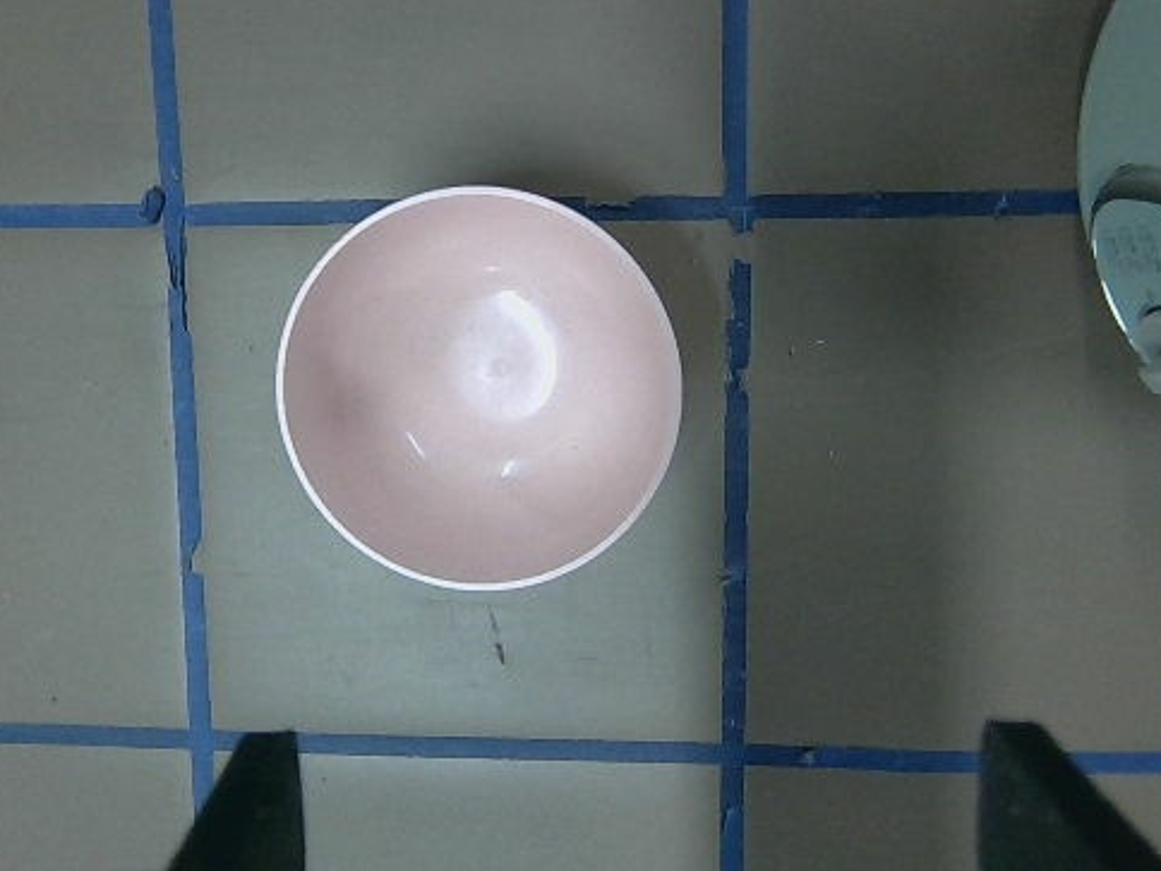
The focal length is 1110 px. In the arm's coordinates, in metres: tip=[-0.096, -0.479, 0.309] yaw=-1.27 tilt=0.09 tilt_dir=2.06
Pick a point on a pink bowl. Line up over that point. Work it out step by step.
Pink bowl: pixel (478, 353)
Where the gripper would land: (639, 423)
Gap right in the image ≈ -0.068 m
Gap up in the image ≈ 0.022 m
Image right, in the arm's axes = (cos(yaw), sin(yaw)) = (cos(-1.27), sin(-1.27)) = (0.296, -0.955)
Image up, in the arm's axes = (-sin(yaw), cos(yaw)) = (0.955, 0.296)
Move = gap right × image right + gap up × image up = -0.068 × (0.296, -0.955) + 0.022 × (0.955, 0.296) = (0.001, 0.071) m
New position = tip + move = (-0.096, -0.479) + (0.001, 0.071) = (-0.095, -0.408) m
Distance to move = √(0.001² + 0.071²) = 0.071 m
Lined up before the move (within 0.02 m)? 0.071 ≥ 0.02, so no
